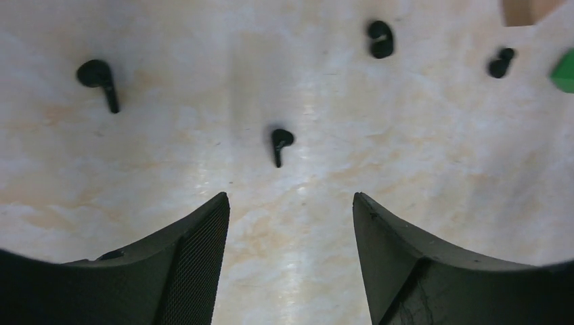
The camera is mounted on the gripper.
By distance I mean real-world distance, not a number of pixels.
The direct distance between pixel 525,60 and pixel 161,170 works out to thirty-four centimetres.
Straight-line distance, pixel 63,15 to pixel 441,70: twenty-seven centimetres.
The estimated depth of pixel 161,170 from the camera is twenty centimetres.
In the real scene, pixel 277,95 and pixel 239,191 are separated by eight centimetres, point to point.
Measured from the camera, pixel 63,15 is sixteen centimetres away.
